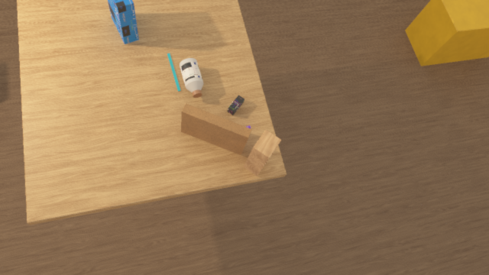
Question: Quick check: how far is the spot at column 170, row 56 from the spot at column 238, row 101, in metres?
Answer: 0.286 m

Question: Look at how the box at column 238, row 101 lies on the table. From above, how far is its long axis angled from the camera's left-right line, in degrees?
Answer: 56 degrees

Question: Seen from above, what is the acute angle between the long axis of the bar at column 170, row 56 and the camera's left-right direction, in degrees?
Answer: 72 degrees

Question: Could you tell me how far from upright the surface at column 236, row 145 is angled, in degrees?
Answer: 0 degrees

